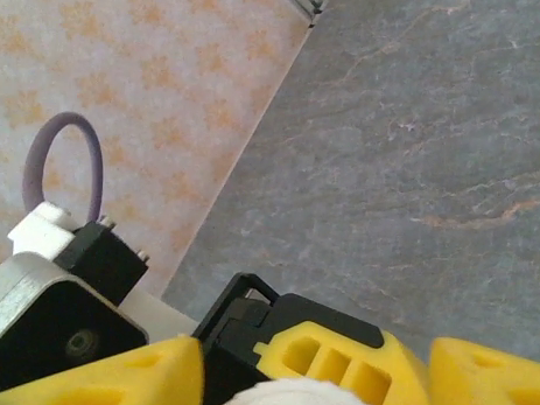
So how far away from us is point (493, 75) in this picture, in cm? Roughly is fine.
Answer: 45cm
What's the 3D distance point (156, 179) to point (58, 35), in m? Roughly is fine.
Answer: 0.25m
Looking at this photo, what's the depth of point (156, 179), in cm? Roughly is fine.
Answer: 77cm
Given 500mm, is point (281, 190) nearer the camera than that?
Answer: No
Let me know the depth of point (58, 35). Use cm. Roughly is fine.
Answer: 64cm
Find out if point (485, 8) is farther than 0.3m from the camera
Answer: Yes
